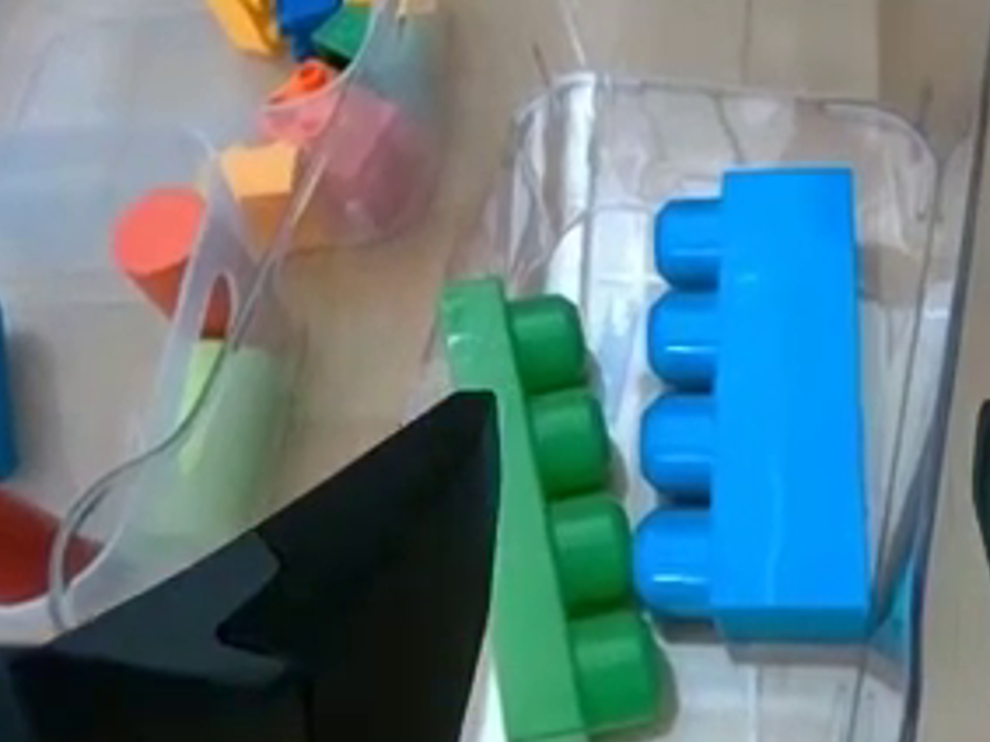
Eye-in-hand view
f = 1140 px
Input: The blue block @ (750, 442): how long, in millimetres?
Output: 130 mm.
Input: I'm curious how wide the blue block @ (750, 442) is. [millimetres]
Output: 56 mm.
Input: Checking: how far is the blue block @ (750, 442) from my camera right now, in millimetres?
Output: 290 mm.
